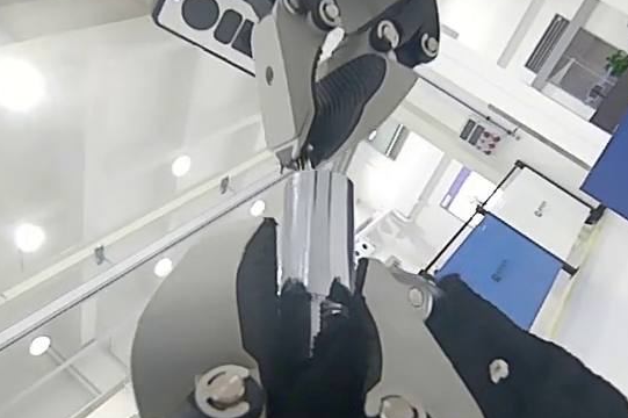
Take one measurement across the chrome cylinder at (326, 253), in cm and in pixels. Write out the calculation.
Real size ≈ 1.7 cm
Endpoints: (278, 253), (353, 253)
Size in the image = 353 - 278 = 75 px
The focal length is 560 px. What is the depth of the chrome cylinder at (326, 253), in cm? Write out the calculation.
Depth = focal length · real size / size in the image = 560 · 1.7 / 75 = 12.7 cm
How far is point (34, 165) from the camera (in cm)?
424.5
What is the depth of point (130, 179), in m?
5.160
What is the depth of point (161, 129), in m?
5.157
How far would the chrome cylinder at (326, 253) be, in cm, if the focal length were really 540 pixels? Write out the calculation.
Depth = focal length · real size / size in the image = 540 · 1.7 / 75 = 12.2 cm
